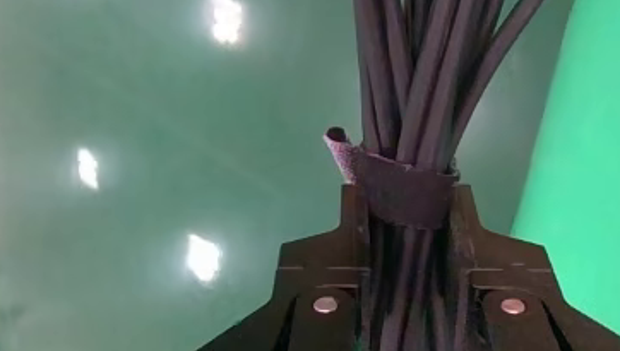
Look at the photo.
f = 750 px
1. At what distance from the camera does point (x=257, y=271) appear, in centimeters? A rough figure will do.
I'd say 61 centimeters.
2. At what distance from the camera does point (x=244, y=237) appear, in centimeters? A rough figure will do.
I'd say 62 centimeters.
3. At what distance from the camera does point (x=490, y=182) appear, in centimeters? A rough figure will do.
I'd say 43 centimeters.
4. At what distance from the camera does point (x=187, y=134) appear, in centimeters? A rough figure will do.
I'd say 65 centimeters.
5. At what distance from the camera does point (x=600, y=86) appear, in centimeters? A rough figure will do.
I'd say 37 centimeters.
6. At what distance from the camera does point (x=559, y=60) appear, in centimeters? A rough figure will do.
I'd say 38 centimeters.
